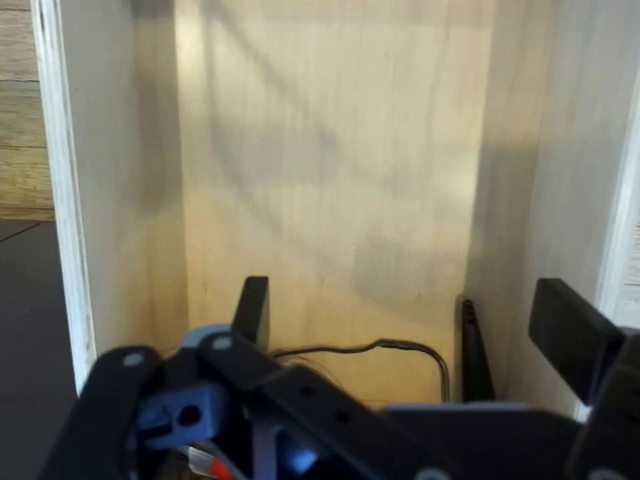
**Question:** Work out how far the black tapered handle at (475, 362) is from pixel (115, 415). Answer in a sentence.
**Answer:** The segment joining the black tapered handle at (475, 362) and pixel (115, 415) has a length of 27.2 centimetres.

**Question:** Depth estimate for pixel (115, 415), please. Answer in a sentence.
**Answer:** From where the picture was taken, pixel (115, 415) is about 8.9 centimetres away.

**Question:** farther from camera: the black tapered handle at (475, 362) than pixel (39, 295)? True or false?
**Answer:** false

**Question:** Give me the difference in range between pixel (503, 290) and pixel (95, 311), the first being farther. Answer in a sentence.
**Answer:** Along the depth axis, pixel (503, 290) lies beyond pixel (95, 311) by 7.6 centimetres.

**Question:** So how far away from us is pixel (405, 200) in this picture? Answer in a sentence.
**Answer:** Seen from the camera, pixel (405, 200) lies at a depth of 30.3 centimetres.

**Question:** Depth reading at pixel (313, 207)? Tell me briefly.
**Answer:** The depth of pixel (313, 207) is 30.5 centimetres.

